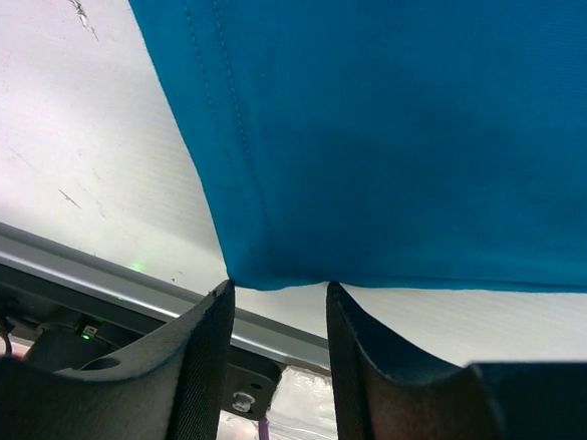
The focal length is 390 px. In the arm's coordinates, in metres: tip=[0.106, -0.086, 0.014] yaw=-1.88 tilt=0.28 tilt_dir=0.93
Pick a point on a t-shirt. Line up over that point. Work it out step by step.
T-shirt: pixel (391, 131)
Spot straight below the gripper: (283, 288)
Error right in the image ≈ 0.031 m
Error up in the image ≈ 0.072 m
Image right, in the arm's axes = (cos(yaw), sin(yaw)) = (cos(-1.88), sin(-1.88)) = (-0.304, -0.953)
Image up, in the arm's axes = (-sin(yaw), cos(yaw)) = (0.953, -0.304)
Move = error right × image right + error up × image up = 0.031 × (-0.304, -0.953) + 0.072 × (0.953, -0.304) = (0.059, -0.051) m
Goal = tip + move = (0.106, -0.086) + (0.059, -0.051) = (0.165, -0.137) m
Length of the move = √(0.059² + (-0.051)²) = 0.078 m
Lined up already (within 0.02 m)? 0.078 ≥ 0.02, so no
